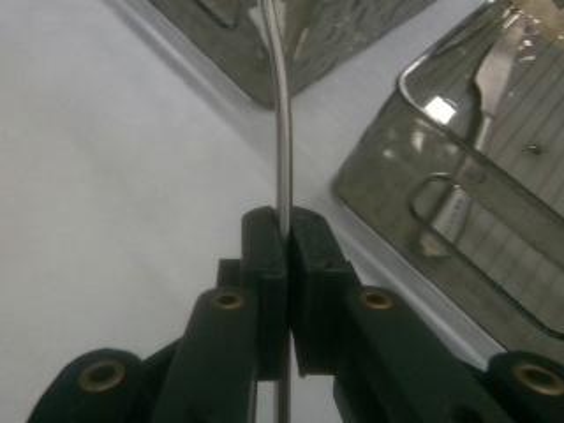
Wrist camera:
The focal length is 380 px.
closer one (the metal utensil at (490,62), point (4,178)): Point (4,178)
distant one of point (245,134), point (30,277): Point (245,134)
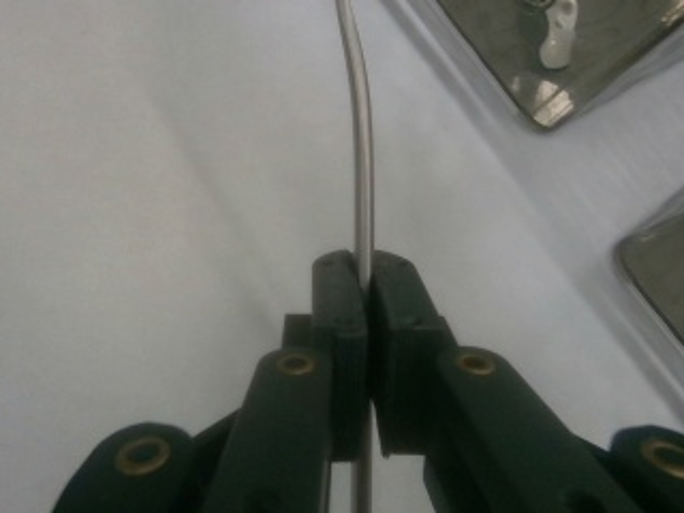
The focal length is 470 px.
closer one (point (161,253), point (546,251)): Point (161,253)
distant one of point (114,255), point (601,172): Point (601,172)
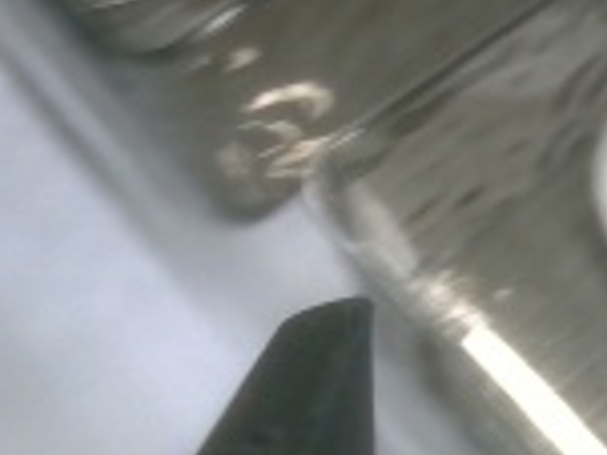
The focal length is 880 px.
closer one (point (432,368), point (38,126)): Point (432,368)
distant one of point (239,247), point (327,440): Point (239,247)
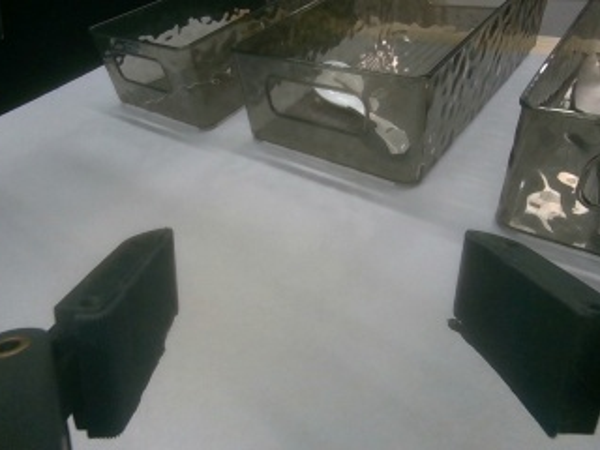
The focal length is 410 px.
closer one (point (124,220), point (270,413)): Point (270,413)
distant one of point (90,389), point (374,310): Point (374,310)
